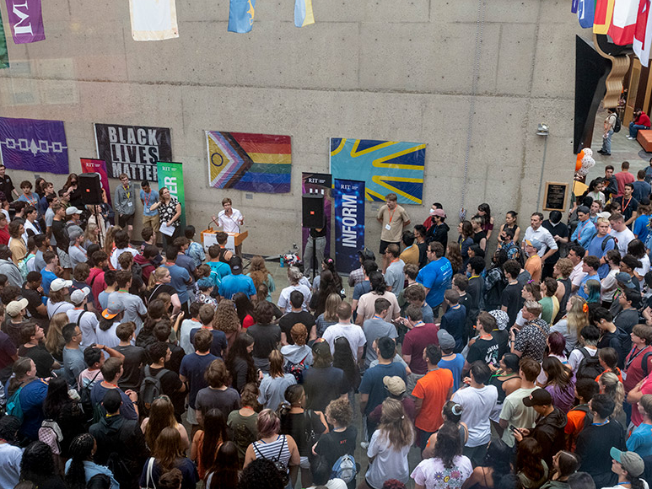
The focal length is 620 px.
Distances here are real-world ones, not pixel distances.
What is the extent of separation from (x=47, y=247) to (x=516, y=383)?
5.67 m

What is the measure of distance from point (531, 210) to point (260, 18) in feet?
18.1

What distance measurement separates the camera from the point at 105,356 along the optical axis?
18.7 feet

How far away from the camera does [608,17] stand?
703 cm

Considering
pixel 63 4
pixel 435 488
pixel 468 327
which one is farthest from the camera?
pixel 63 4

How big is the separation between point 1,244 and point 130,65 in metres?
4.52

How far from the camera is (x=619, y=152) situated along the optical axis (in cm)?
1957

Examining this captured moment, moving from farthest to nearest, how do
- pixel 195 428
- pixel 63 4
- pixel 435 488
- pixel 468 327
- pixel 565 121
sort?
pixel 63 4, pixel 565 121, pixel 468 327, pixel 195 428, pixel 435 488

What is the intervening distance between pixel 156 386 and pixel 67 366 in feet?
3.32

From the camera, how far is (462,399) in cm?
495

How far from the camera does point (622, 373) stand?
19.7 feet

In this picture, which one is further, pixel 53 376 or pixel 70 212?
pixel 70 212

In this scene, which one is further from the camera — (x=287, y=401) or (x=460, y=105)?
(x=460, y=105)

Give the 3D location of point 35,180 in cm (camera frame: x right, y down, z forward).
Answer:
(-596, -132, 1248)

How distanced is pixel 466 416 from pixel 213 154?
7.62m

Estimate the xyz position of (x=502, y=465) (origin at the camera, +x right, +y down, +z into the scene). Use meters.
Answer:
(1.35, 1.70, 4.78)

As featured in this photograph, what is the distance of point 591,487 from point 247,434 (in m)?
2.31

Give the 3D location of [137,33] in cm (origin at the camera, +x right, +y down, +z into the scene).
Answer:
(-251, -280, 814)

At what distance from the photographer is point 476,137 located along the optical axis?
10.0 m

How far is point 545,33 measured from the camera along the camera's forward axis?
9328mm

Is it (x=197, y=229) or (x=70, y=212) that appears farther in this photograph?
(x=197, y=229)

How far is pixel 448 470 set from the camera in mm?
4367

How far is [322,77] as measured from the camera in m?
10.4
